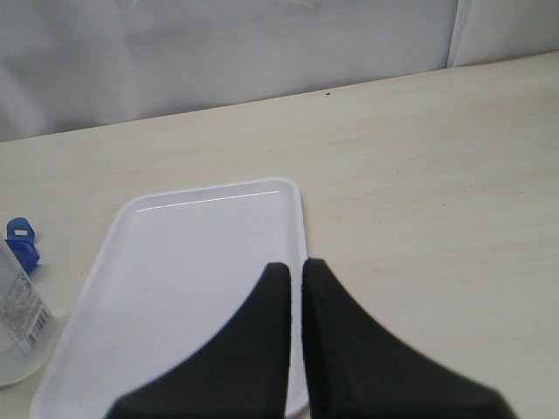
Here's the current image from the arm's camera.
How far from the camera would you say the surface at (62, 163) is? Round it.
About 0.59 m
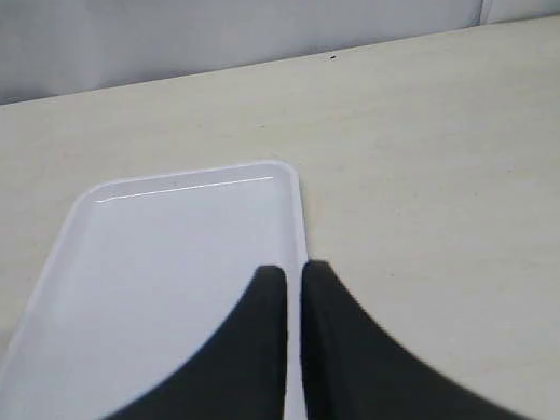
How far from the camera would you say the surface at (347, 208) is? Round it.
About 0.41 m
